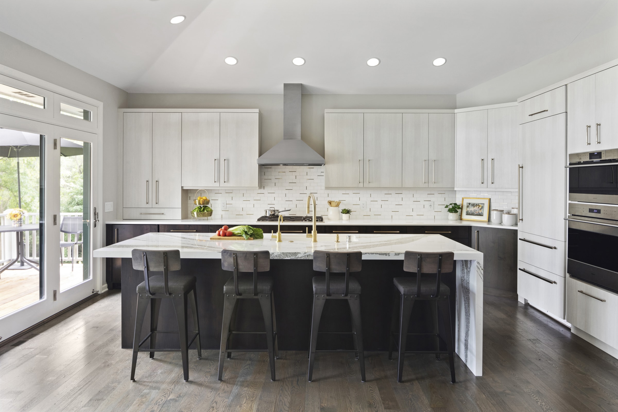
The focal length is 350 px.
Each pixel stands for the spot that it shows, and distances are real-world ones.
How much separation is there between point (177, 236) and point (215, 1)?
235 cm

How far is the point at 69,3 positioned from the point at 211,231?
2881mm

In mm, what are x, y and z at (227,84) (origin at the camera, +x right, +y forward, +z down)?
(-1153, 4988, -1718)

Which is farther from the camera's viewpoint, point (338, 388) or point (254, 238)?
point (254, 238)

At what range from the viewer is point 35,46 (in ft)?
11.3

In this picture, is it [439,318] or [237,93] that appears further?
[237,93]

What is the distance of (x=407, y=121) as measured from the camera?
5023 millimetres

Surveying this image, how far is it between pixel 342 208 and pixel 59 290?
3.69 m

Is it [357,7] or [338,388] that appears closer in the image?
[338,388]

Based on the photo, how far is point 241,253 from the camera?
2346mm

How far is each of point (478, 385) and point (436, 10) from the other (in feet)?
11.2

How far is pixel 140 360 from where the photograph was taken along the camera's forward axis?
2748 millimetres

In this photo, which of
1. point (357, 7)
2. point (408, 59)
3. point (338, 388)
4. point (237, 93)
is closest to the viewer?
point (338, 388)

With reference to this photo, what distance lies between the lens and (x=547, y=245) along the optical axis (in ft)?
11.6

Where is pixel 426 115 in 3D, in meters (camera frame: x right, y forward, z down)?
(1.66, 5.02, -1.29)

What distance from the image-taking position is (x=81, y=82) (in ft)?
13.6

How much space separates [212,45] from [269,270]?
2.94 m

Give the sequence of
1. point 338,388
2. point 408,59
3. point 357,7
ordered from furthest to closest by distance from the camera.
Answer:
point 408,59
point 357,7
point 338,388

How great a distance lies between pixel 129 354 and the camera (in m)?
2.83

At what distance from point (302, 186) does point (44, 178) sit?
315 centimetres

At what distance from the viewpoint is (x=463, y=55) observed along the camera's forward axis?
14.2ft

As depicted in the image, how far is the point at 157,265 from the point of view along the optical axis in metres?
2.38

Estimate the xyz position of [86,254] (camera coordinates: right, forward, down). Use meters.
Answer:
(-2.74, 4.34, 0.59)
